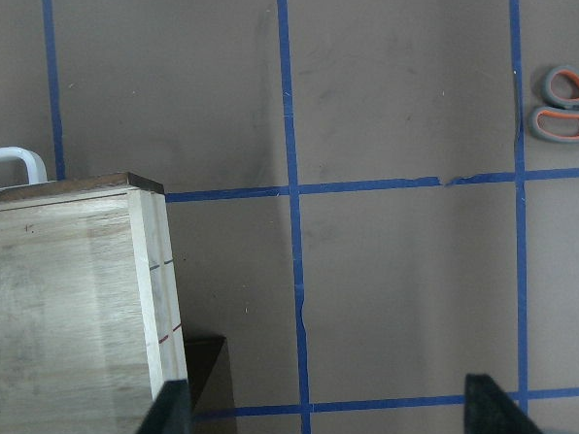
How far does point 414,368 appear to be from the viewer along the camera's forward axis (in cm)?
48.5

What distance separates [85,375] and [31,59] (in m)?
0.32

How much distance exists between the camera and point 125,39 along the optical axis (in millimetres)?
463

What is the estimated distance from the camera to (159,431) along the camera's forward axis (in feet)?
0.37

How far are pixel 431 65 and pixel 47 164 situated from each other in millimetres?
412

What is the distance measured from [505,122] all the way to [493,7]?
0.384 ft

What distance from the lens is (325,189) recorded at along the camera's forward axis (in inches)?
18.60

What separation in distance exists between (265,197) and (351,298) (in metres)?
0.14

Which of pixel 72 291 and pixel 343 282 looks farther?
pixel 343 282

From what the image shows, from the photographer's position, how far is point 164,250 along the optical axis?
351mm

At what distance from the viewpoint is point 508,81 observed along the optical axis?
464 mm

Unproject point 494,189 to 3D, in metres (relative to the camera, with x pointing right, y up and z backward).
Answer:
(0.215, 0.028, -0.471)

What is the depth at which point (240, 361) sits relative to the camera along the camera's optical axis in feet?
1.59

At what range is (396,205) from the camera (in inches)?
18.62

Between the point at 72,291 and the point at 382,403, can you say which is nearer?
the point at 72,291

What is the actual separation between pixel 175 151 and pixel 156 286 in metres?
0.19

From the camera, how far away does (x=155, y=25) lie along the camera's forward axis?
461 mm

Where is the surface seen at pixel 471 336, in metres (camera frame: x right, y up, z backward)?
(0.195, -0.128, -0.482)

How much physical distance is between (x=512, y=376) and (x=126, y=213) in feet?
1.41

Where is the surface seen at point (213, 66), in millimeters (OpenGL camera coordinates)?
(-78, 154, -464)

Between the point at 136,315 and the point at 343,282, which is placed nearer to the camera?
the point at 136,315
